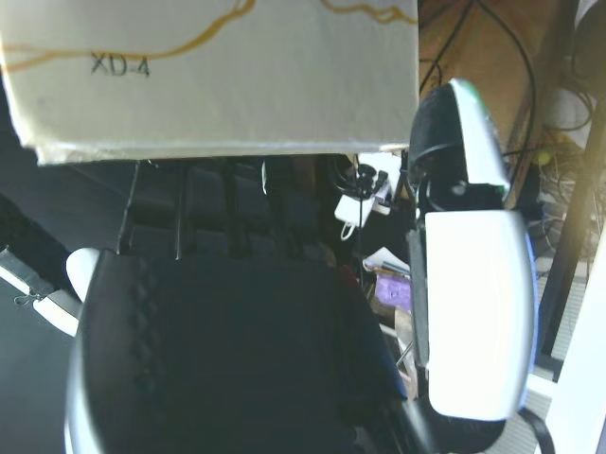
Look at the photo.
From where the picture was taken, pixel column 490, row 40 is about fifty-three centimetres away.
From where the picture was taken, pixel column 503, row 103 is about fifty centimetres away.
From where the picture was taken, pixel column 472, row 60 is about fifty-three centimetres away.
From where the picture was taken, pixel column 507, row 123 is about forty-nine centimetres away.
